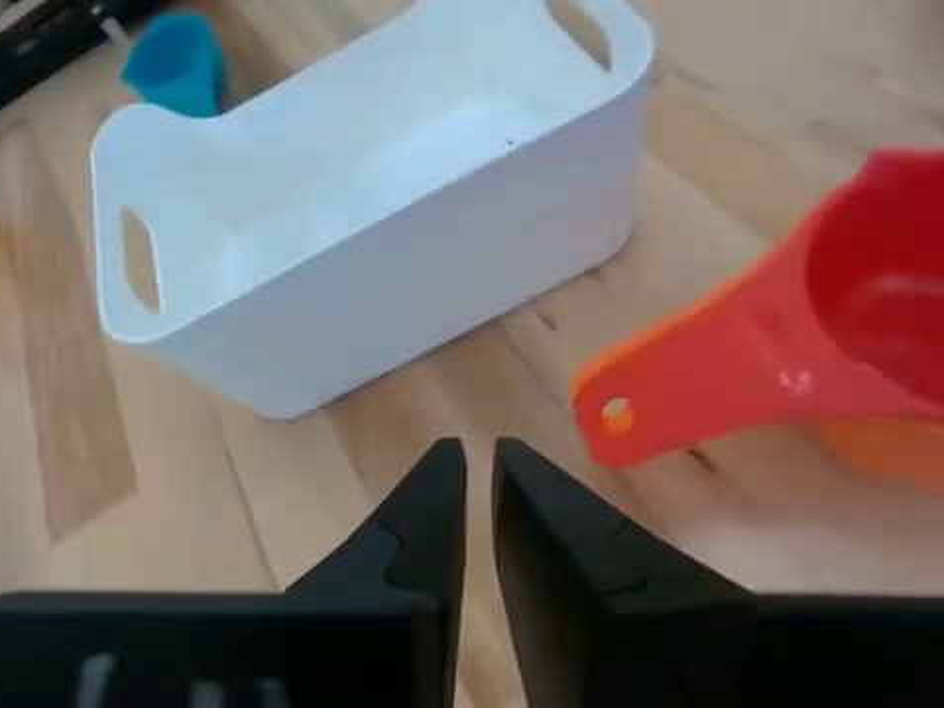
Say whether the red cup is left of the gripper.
No.
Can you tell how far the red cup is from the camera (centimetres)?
18.8
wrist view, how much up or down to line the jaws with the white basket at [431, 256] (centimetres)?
up 1.5
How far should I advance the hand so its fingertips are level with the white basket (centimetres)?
10.8
